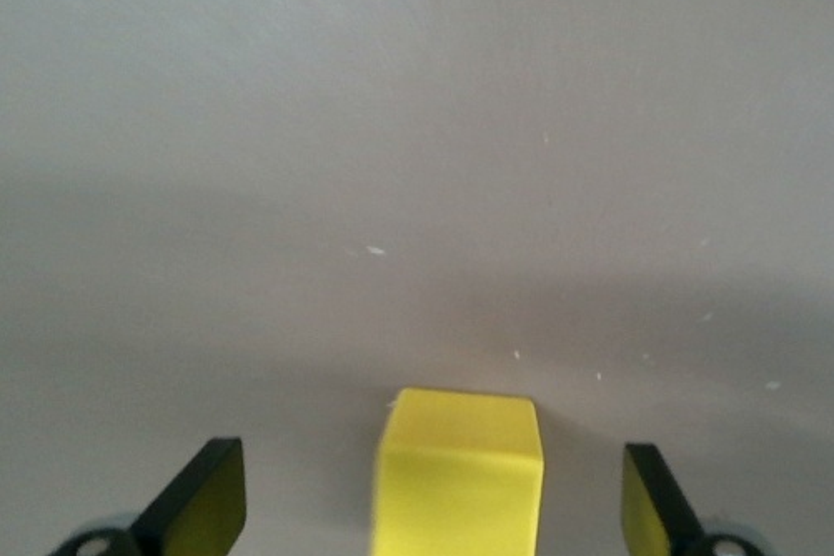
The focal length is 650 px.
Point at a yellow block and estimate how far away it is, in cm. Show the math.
Pixel: (461, 458)
Opposite edges: (375, 493), (538, 506)
Apparent span = sqrt((538 - 375)**2 + (506 - 493)**2) = 164 px
Real span ~ 5.0 cm
Depth = focal length * real span / apparent span = 650 * 5.0 / 164 = 19.8 cm
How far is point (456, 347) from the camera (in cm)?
23.9
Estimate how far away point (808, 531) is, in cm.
24.3
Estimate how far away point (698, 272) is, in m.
0.23
